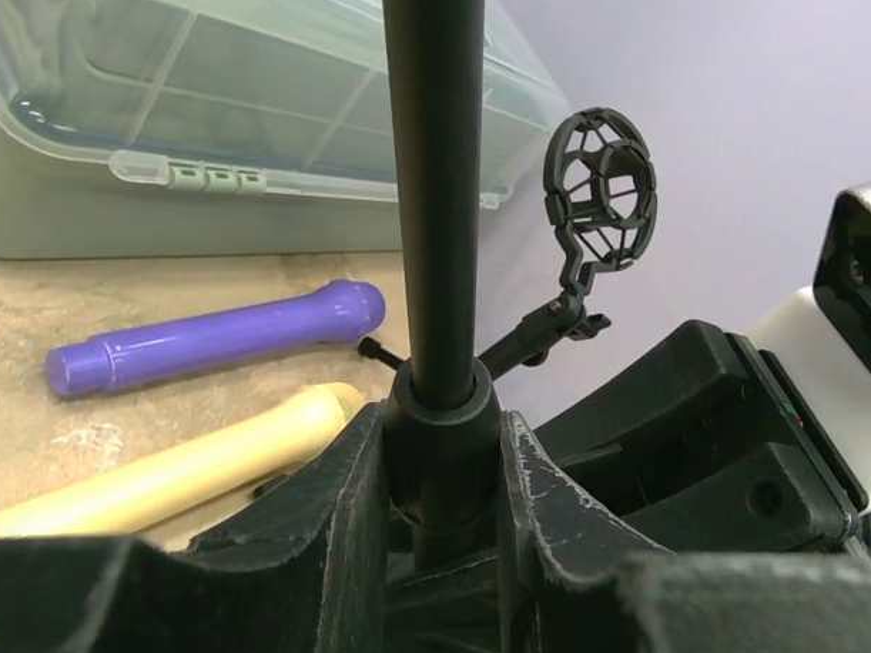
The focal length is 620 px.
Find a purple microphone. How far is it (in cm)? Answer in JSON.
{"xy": [130, 358], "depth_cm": 32.9}
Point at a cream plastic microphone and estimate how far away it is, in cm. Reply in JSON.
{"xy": [141, 494], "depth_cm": 29.7}
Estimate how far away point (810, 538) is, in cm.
13.3
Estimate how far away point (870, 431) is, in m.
0.149
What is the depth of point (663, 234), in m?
0.562
